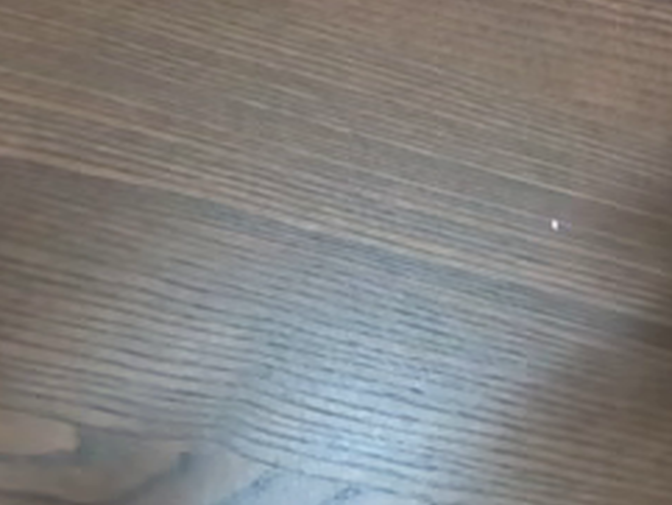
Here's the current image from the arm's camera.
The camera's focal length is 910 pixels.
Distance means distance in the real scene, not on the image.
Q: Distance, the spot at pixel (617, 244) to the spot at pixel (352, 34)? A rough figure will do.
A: 137mm
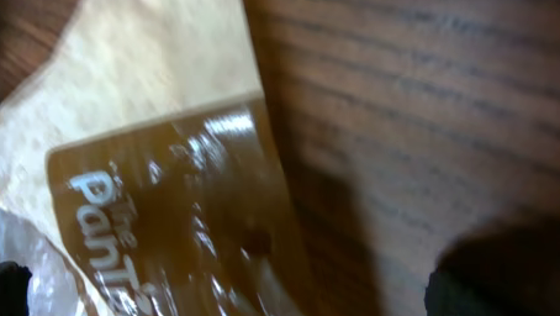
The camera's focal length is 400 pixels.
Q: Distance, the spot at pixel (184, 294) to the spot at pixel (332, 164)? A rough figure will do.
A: 63mm
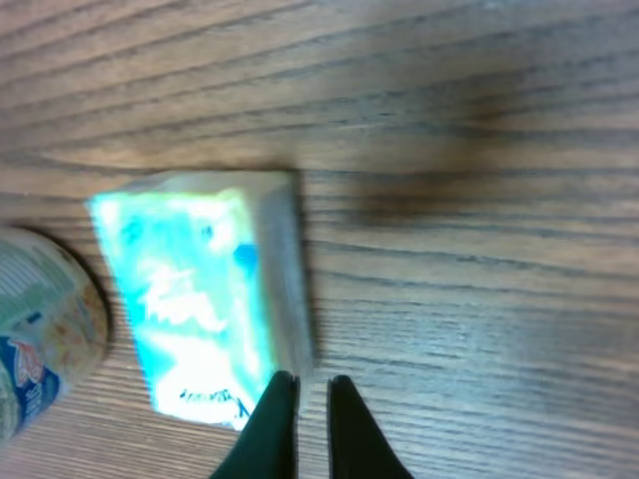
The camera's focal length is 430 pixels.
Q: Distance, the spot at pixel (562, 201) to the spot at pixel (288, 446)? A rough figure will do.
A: 88mm
